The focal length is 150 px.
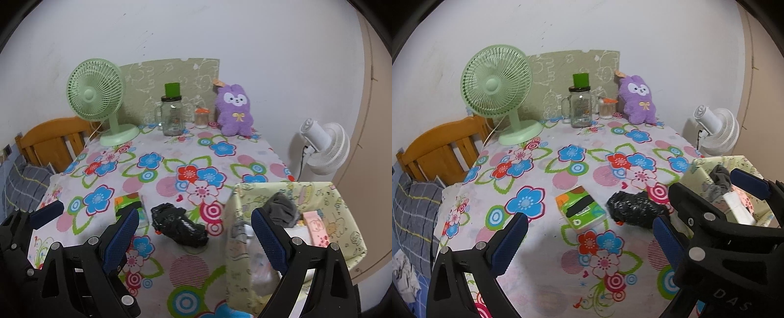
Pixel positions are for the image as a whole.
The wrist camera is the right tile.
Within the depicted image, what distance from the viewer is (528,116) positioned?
22.44 inches

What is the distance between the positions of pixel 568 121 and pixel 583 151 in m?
0.230

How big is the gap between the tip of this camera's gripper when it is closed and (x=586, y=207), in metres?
0.101

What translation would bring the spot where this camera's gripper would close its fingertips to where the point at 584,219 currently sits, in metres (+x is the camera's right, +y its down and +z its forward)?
(-0.008, 0.036, 0.083)

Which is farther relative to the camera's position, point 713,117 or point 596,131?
point 713,117

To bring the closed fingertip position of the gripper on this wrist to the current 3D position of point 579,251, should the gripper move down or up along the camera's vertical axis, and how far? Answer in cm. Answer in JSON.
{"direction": "down", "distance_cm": 8.1}

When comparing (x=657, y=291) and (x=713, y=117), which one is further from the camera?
(x=713, y=117)

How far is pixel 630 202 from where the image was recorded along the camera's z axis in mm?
220

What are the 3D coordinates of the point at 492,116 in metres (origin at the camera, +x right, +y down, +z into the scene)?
(-0.282, -0.160, 0.348)

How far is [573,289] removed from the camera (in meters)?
0.152

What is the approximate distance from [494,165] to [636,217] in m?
0.376

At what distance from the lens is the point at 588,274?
168 millimetres

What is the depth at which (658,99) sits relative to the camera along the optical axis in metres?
0.622

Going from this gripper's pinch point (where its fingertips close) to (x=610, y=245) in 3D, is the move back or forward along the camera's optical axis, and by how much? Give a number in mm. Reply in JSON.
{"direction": "forward", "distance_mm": 71}

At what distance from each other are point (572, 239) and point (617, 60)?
0.634 meters

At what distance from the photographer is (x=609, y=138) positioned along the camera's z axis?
44.3cm

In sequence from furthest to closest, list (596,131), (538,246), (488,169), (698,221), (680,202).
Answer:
(596,131)
(488,169)
(538,246)
(680,202)
(698,221)

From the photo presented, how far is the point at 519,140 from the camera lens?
1.458 feet

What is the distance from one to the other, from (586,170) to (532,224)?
0.541 ft

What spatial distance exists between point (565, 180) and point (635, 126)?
348 millimetres

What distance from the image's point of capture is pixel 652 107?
508 millimetres

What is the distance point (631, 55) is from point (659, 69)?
0.504 feet

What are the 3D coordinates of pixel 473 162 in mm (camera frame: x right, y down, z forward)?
(-582, -44, 595)

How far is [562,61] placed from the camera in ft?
1.506

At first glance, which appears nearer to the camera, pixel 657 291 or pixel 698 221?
pixel 698 221

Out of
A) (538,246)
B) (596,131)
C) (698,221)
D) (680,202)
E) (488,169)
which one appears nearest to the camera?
(698,221)

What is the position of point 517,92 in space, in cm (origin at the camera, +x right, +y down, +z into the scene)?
(-19.4, -21.0, 32.8)
